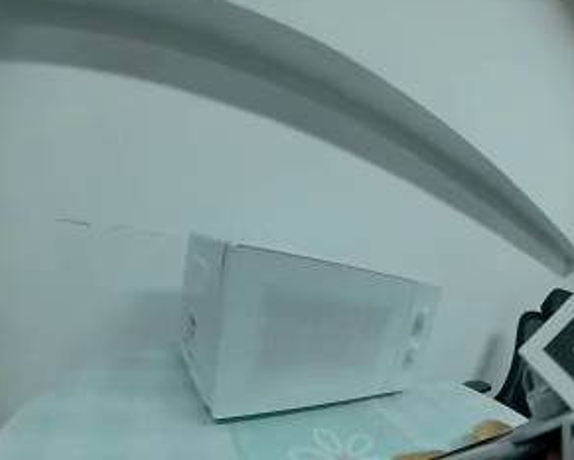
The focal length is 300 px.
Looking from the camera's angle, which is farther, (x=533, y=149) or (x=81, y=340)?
(x=533, y=149)

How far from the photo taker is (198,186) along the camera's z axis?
2.459 ft

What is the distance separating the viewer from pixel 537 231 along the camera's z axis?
1.357 meters

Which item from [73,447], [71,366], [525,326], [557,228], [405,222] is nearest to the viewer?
[73,447]

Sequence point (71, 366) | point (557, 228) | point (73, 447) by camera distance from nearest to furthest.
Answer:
point (73, 447) < point (71, 366) < point (557, 228)

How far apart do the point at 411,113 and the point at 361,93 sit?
0.153 m

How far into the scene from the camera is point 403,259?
3.233 feet

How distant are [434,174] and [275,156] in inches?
23.25

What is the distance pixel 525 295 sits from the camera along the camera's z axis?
1.358 metres

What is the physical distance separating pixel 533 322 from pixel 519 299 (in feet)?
0.953

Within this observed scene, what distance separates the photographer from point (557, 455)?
0.198 feet

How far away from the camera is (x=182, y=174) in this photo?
73.6 centimetres

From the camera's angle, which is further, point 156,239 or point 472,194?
point 472,194

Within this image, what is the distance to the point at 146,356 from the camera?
0.547 meters

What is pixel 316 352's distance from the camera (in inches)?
16.67

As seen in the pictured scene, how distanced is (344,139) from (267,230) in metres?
0.349

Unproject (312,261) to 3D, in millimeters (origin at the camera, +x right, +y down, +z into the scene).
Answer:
(35, 42, 411)

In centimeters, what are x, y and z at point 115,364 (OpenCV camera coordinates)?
(-32.8, 22.3, 48.9)

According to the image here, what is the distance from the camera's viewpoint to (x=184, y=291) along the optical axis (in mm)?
581

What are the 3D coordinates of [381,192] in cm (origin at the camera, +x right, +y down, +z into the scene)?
(29.4, -12.8, 94.4)

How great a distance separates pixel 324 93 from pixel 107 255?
69.4 cm

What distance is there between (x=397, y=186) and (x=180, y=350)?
801 millimetres

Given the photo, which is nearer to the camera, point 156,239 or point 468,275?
point 156,239
